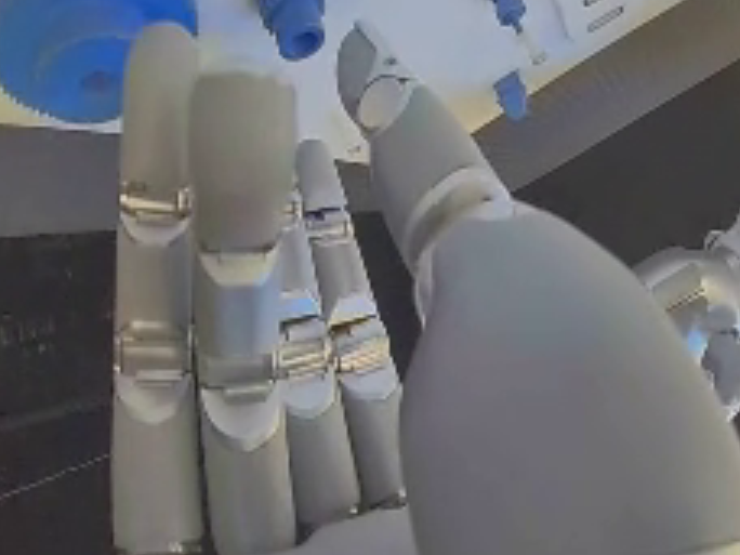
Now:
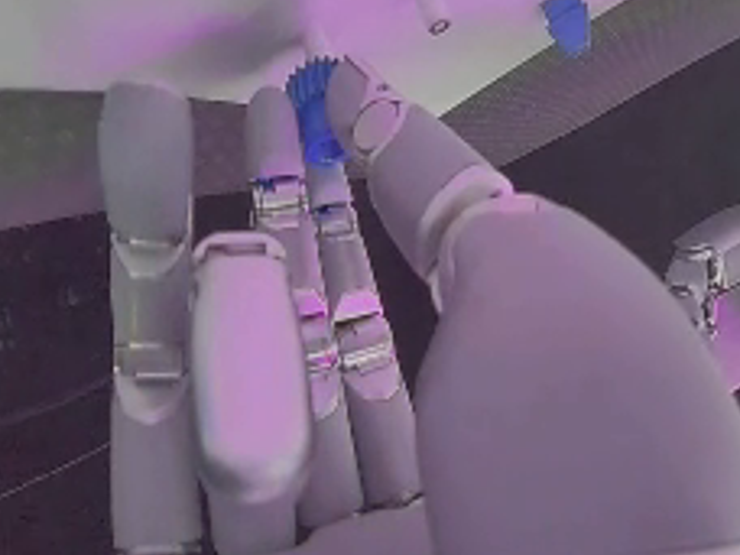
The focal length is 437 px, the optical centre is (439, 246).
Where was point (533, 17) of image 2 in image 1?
[487, 93]
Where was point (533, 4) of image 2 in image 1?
[486, 85]
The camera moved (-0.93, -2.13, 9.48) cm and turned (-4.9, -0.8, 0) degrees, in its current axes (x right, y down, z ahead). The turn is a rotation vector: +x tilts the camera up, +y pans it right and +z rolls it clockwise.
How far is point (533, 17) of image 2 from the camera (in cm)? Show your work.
In image 1: (487, 93)
Lens distortion: too large to triangulate
Depth ≈ 21.3 cm
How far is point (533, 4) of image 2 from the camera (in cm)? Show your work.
In image 1: (486, 85)
Lens distortion: too large to triangulate
Depth ≈ 20.0 cm
